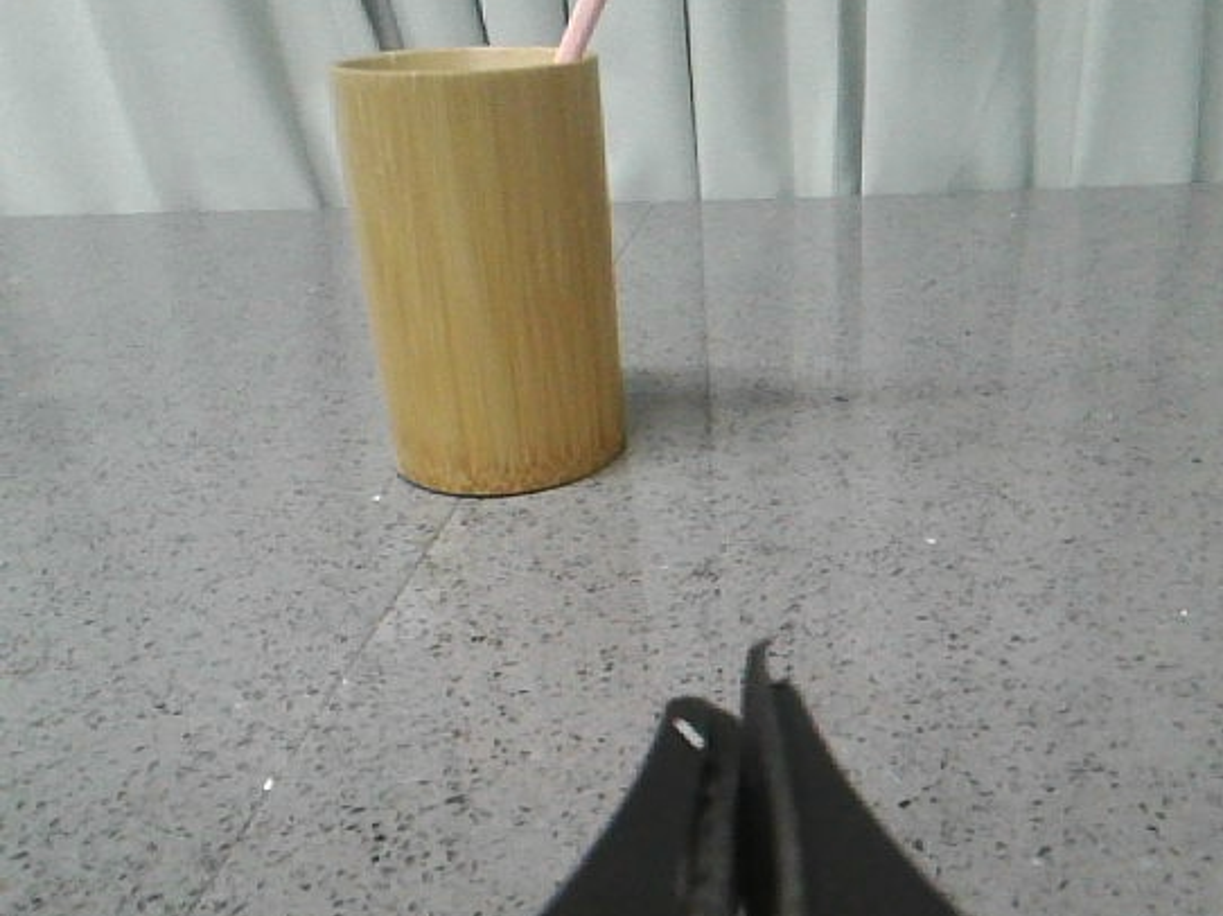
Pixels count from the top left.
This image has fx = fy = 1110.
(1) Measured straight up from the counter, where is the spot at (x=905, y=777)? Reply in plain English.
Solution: Its height is 0 millimeters.
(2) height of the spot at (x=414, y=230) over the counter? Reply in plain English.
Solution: It's 87 millimeters up.
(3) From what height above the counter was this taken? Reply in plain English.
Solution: It's 160 millimeters up.
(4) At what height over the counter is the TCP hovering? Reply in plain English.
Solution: I'd estimate 81 millimeters.
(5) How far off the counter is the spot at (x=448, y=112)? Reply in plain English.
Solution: Its height is 120 millimeters.
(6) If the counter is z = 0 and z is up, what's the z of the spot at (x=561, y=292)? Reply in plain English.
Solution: It's 64 millimeters up.
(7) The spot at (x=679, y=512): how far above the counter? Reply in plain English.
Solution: It's 0 millimeters up.
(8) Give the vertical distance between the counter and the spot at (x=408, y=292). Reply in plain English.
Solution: It's 68 millimeters up.
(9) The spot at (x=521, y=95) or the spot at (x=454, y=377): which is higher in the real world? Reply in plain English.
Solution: The spot at (x=521, y=95) is higher.
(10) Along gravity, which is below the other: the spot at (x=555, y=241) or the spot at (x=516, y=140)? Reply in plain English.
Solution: The spot at (x=555, y=241) is lower.
